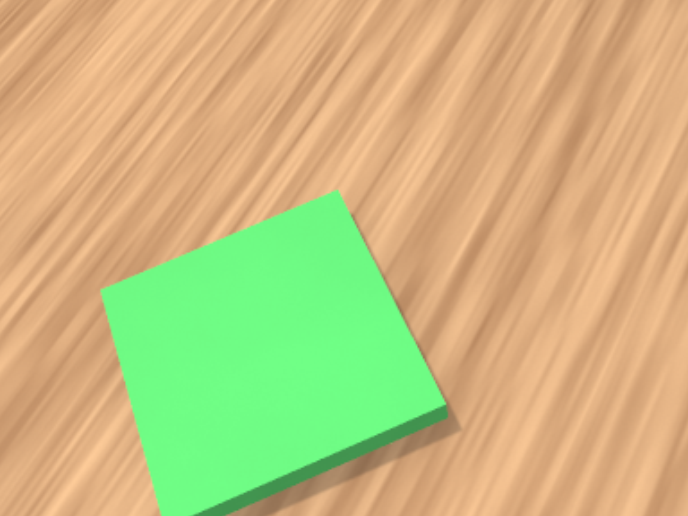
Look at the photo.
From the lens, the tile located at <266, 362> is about 20 centimetres away.
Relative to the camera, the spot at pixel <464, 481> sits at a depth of 18 centimetres.
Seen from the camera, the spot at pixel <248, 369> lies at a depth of 20 centimetres.
